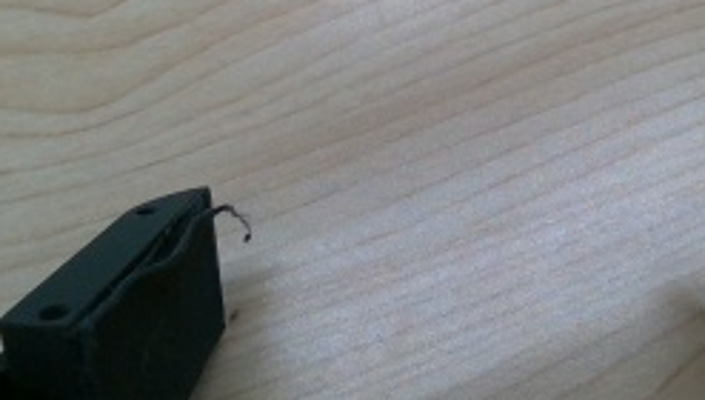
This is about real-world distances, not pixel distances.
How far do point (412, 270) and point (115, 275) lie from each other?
0.163 feet

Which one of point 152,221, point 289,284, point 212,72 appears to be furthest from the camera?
point 212,72

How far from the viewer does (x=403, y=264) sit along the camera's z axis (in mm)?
105

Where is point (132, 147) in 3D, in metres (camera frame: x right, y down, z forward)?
(-0.041, -0.010, 0.121)

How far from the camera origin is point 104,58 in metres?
0.13

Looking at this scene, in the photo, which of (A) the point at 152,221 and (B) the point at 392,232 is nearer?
(A) the point at 152,221

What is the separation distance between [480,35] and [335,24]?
1.19 inches

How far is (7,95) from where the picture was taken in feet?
0.42

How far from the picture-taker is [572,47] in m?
0.12

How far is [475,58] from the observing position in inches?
4.85

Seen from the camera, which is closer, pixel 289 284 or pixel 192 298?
pixel 192 298

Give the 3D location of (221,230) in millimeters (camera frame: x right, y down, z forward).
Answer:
(-23, 5, 111)

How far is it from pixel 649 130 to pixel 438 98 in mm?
40

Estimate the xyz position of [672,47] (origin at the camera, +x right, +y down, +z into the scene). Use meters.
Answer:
(0.065, -0.031, 0.121)

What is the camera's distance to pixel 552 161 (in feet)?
0.36

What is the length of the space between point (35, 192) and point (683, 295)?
0.12 m

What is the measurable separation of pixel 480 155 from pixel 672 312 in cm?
4.2

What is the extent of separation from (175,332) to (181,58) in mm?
69

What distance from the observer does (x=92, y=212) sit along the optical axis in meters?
0.12

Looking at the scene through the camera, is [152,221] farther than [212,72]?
No

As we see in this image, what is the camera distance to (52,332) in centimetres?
6.2

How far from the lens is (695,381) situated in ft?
0.30

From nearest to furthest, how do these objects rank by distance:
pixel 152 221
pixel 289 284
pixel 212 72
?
pixel 152 221 < pixel 289 284 < pixel 212 72
